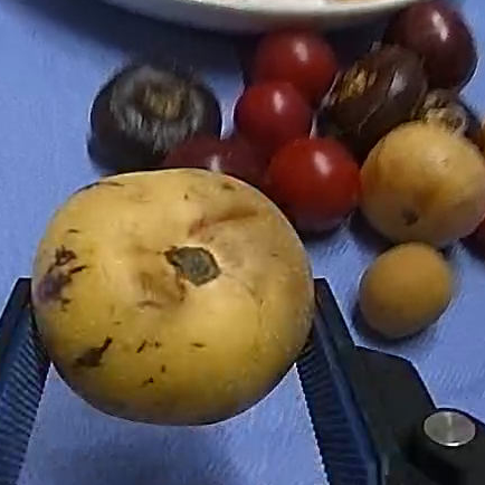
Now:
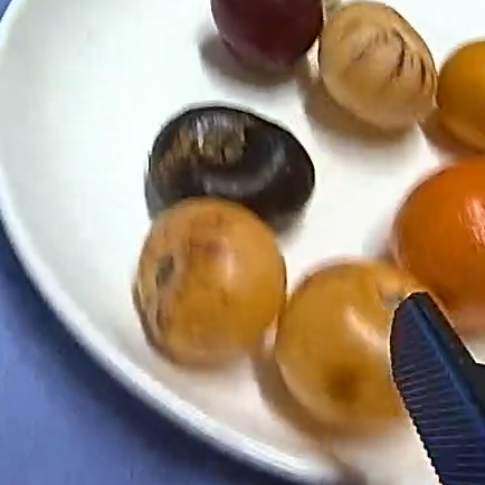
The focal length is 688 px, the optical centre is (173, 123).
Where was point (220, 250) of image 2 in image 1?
out of view
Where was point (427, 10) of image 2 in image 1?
out of view
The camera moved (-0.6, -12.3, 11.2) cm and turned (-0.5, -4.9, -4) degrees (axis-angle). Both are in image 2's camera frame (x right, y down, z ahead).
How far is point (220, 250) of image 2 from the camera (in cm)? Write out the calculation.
Match in image 1: out of view, so can't triangulate
Estimated depth ~ 15.6 cm
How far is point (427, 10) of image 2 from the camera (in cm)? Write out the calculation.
Match in image 1: out of view, so can't triangulate
Estimated depth ~ 28.5 cm
